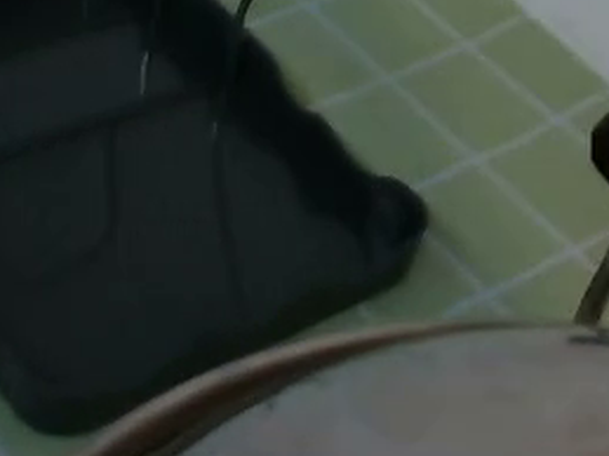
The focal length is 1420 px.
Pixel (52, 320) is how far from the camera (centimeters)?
41.6cm
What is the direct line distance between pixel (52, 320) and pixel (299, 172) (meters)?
0.107m
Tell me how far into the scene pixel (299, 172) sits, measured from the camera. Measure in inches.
18.9in
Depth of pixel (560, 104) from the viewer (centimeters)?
53.2cm
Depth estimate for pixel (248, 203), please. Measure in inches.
18.3in
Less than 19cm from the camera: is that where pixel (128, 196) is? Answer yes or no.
no
